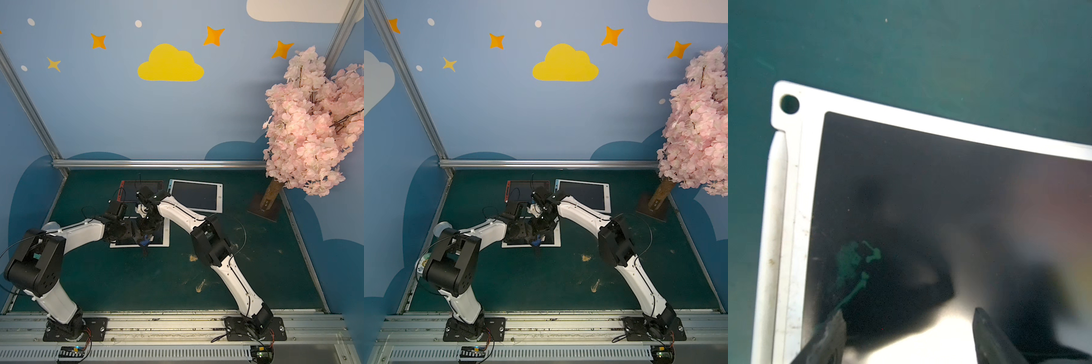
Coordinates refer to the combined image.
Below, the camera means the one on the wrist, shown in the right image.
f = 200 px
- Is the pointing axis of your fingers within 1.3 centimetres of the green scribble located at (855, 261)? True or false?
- False.
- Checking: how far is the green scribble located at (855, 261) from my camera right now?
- 10.0 centimetres.
